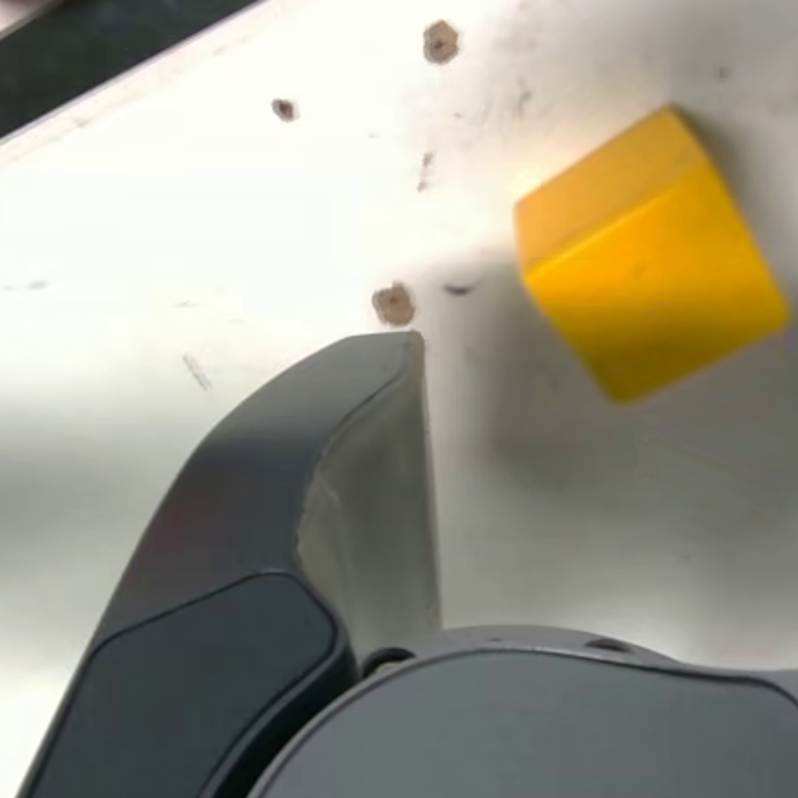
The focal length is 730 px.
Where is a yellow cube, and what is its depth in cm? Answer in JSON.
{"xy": [649, 252], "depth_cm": 13.8}
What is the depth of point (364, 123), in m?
0.17
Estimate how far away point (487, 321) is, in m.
0.20
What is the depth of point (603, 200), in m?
0.15
